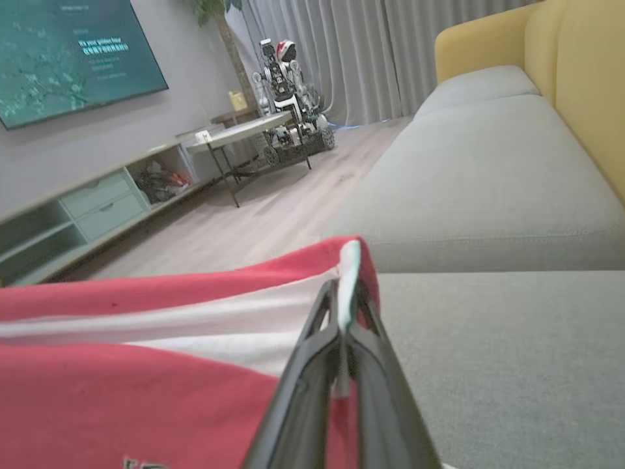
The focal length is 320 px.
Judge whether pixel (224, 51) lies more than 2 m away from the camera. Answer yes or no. Yes
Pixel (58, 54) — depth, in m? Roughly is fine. 2.2 m
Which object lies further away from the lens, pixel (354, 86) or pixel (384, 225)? Pixel (354, 86)
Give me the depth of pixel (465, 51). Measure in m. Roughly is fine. 2.4 m
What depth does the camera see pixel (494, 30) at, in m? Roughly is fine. 2.2 m
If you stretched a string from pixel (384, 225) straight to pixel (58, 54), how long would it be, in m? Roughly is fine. 2.6 m
